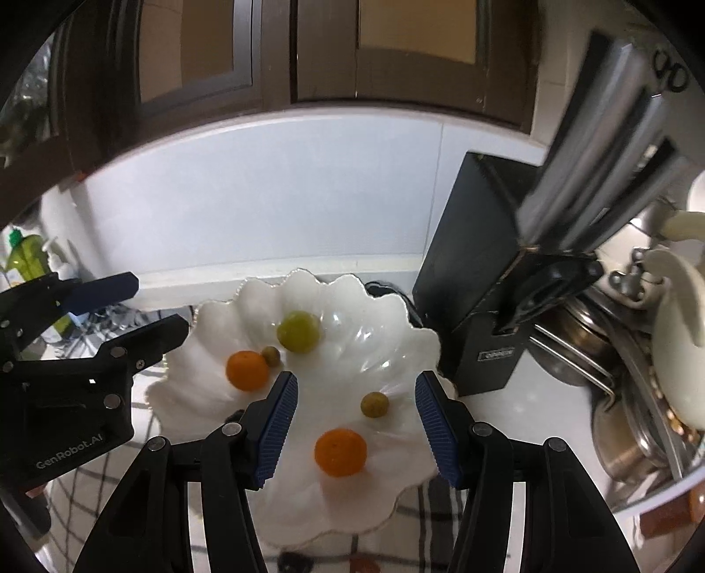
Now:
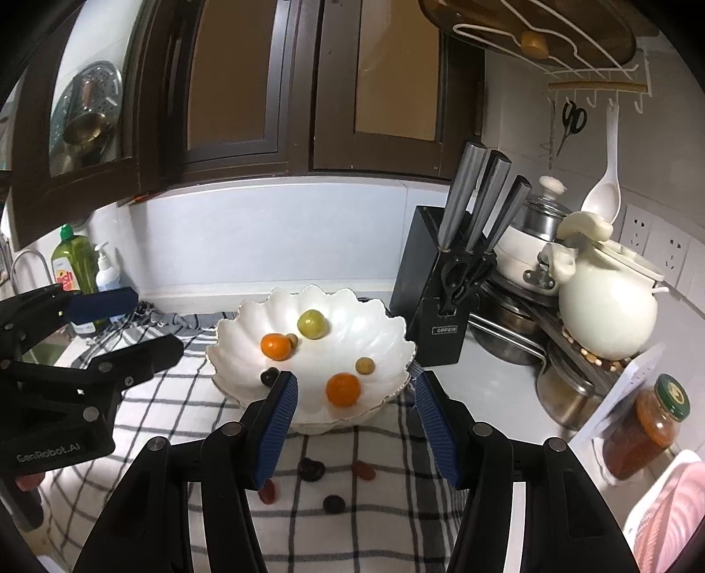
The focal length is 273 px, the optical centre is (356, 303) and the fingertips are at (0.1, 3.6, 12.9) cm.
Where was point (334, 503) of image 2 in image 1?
out of view
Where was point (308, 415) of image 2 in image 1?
[292, 494]
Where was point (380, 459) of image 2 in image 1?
[388, 545]
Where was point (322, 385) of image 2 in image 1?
[310, 447]
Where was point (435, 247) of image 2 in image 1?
[511, 235]
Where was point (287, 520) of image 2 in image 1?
out of view
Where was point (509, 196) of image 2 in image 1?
[648, 169]
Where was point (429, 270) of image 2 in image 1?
[494, 273]
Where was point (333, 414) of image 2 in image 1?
[327, 492]
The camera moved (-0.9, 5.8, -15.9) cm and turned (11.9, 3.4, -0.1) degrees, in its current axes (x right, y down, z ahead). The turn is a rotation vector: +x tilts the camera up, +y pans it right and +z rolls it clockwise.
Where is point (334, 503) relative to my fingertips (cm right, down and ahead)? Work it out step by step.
Same point in image 1: out of view, so can't triangulate
Depth: about 21.6 cm
Right of the camera: about -2.2 cm
Down from the camera: about 19.8 cm
From the fingertips = (right, down, depth) - fingertips = (-2.2, 19.8, 21.6) - (0.1, 3.6, 12.9) = (-2.3, 16.2, 8.7) cm
Between the fingers? no
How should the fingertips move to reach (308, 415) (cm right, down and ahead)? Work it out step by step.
Same point in image 1: (292, 494)
Lens distortion: too large to triangulate
Depth: about 31.8 cm
Right of the camera: about -6.1 cm
Down from the camera: about 14.1 cm
From the fingertips = (right, down, depth) - fingertips = (-6.1, 14.1, 31.8) - (0.1, 3.6, 12.9) = (-6.2, 10.5, 18.9) cm
Between the fingers? no
